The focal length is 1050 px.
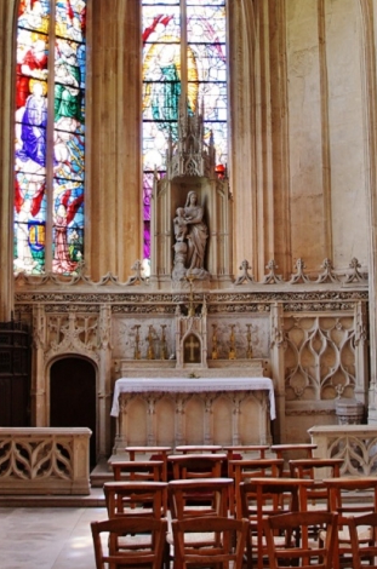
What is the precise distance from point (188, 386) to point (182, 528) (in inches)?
386

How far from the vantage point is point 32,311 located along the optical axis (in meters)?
17.1

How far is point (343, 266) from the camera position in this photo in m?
20.1

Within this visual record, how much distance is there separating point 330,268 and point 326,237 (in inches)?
109

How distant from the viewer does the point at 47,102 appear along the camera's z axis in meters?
20.3

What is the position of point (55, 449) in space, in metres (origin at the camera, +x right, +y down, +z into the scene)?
(-1.63, 2.01, 13.13)

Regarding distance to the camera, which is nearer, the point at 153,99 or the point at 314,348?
the point at 314,348

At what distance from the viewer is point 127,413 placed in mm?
15812

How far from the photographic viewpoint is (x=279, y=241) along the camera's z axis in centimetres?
2082

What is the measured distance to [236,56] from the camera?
21.5 metres

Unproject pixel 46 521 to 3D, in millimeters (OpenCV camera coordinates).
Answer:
(-1564, 2597, 11937)

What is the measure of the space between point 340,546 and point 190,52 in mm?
16338

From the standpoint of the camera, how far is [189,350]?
1706 centimetres

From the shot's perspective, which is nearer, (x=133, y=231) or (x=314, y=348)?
(x=314, y=348)

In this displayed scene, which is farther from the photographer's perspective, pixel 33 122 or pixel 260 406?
pixel 33 122

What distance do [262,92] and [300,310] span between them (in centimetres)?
575

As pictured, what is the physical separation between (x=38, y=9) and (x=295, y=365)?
873 centimetres

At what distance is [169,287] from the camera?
17.4 metres

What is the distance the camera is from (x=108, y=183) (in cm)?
2085

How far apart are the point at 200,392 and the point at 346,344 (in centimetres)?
298

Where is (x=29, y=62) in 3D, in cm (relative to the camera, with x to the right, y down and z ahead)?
(-309, -432, 2008)
